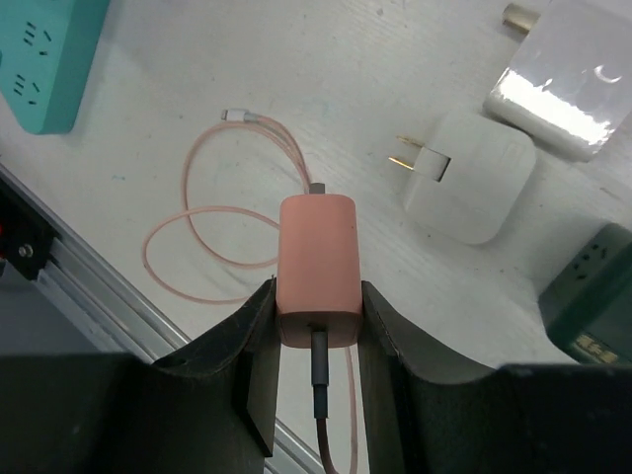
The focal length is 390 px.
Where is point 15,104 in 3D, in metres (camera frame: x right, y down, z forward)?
(-0.251, -0.113, 0.312)

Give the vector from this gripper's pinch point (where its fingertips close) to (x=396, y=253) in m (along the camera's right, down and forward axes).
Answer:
(0.048, -0.011, 0.099)

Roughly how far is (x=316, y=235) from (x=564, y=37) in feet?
0.47

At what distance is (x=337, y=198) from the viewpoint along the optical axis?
0.457 ft

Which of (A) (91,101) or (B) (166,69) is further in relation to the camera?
(A) (91,101)

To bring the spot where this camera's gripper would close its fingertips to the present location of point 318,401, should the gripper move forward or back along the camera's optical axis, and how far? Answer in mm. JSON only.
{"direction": "back", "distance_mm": 27}

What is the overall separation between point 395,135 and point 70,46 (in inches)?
10.10

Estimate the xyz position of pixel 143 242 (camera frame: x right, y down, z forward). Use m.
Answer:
(-0.156, -0.001, 0.335)

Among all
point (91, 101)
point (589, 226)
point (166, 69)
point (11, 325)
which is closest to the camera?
point (589, 226)

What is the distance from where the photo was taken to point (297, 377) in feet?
0.99

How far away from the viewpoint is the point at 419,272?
9.64 inches

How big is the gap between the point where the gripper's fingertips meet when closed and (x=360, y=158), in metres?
0.12

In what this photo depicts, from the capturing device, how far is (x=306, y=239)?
13.1 cm

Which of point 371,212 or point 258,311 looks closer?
point 258,311

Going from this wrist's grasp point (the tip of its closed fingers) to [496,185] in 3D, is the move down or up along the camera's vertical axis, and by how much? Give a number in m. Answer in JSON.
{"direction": "up", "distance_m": 0.048}

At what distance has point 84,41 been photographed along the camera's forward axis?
0.30 metres

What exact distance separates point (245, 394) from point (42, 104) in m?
0.34

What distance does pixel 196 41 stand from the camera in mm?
273

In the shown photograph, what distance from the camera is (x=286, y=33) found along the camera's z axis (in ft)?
0.80

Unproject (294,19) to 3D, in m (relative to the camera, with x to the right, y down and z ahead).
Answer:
(-0.018, -0.140, 0.241)

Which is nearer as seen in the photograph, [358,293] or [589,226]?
[358,293]

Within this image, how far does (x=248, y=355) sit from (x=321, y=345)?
47 millimetres

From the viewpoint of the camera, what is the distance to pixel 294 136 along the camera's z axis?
25.8 cm

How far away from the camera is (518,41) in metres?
0.20

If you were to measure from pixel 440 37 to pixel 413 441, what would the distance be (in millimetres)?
213

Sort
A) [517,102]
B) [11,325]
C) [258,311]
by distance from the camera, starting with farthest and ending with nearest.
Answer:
[11,325] → [517,102] → [258,311]

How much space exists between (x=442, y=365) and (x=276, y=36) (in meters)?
0.24
